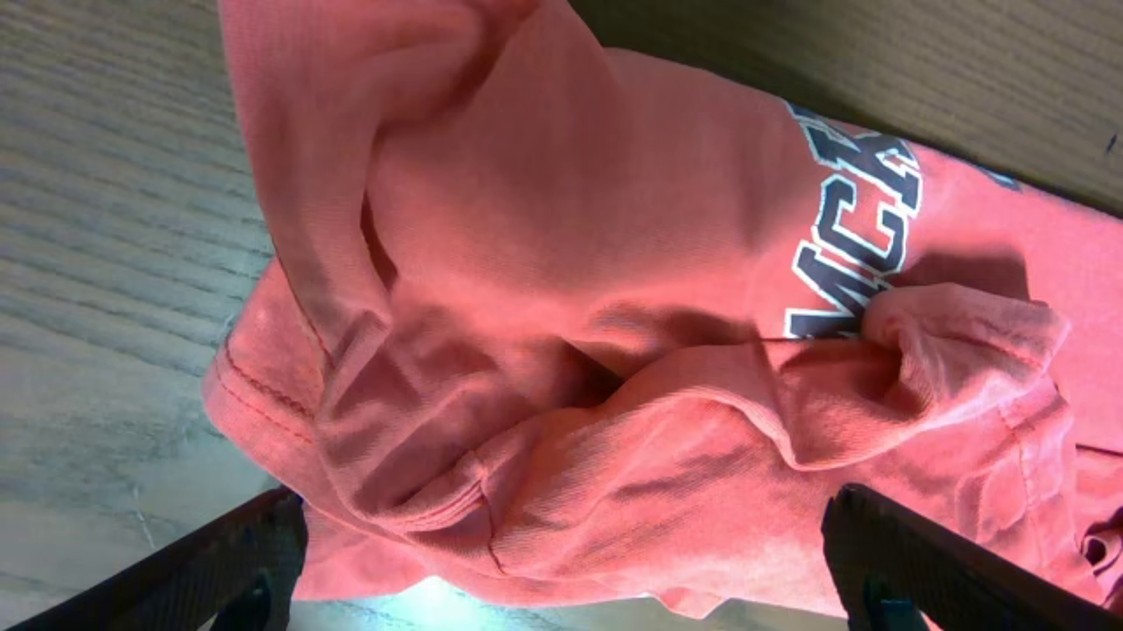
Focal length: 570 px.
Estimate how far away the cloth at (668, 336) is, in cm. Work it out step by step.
Actual size ≈ 13.2 cm
Endpoints: (657, 595), (681, 66)
Size in the image = √((681 - 657)² + (595 - 66)²) = 530 px
Distance = focal length × actual size / size in the image = 570 × 13.2 / 530 = 14.2 cm
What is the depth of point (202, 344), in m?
0.151
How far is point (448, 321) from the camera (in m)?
0.127
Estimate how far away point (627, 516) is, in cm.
14.0
